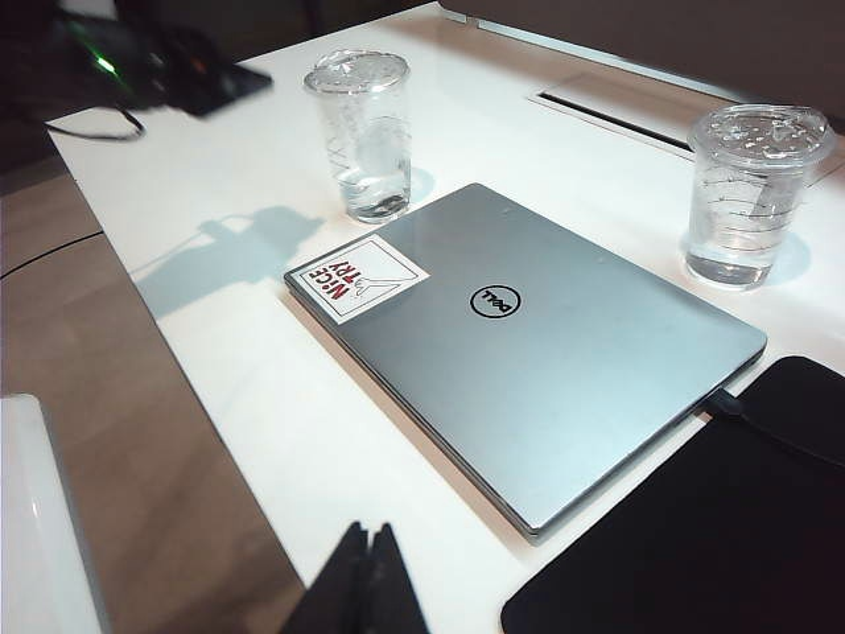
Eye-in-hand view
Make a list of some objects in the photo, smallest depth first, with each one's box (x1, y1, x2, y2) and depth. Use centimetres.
black mat: [502, 357, 845, 634]; 33.6 cm
clear plastic cup: [685, 104, 836, 289]; 41.2 cm
silver laptop: [285, 184, 766, 540]; 43.3 cm
clear plastic cup: [304, 50, 411, 223]; 53.2 cm

